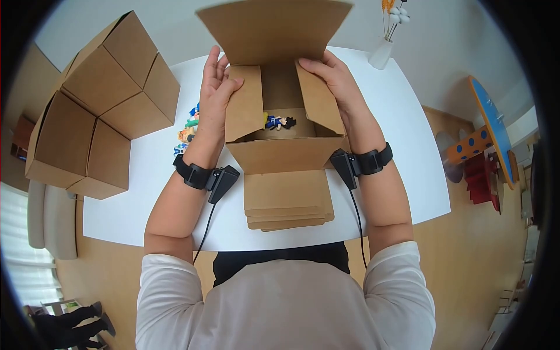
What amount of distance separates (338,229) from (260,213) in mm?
158

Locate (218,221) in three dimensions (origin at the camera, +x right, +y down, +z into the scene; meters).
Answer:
(-0.104, 0.075, 0.344)

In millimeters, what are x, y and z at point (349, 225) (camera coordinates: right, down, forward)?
(161, 84, 334)

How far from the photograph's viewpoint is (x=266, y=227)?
33.4 cm

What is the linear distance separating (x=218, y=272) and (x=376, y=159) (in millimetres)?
532

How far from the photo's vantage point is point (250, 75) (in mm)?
241

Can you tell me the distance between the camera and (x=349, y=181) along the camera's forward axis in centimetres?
28.9

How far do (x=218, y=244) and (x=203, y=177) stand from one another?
0.473 feet

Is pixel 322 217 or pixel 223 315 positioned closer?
pixel 223 315

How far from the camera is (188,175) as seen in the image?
0.259 m

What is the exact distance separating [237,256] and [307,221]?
1.095 feet

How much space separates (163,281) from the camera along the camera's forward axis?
0.191 metres

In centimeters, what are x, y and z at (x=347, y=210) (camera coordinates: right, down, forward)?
(15.8, 5.4, 34.0)

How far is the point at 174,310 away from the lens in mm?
158

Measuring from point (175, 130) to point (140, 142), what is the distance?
130mm

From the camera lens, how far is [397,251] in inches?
8.15

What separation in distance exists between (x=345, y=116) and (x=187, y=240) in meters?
0.356

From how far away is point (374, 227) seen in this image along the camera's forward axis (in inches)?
11.57

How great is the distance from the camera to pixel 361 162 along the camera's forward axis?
0.257 meters
